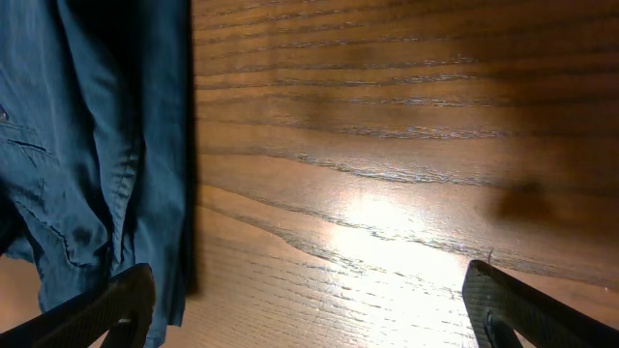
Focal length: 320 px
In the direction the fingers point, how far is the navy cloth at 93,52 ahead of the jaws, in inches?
4.1 in
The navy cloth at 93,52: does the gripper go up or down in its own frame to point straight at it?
up
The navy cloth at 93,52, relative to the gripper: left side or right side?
left
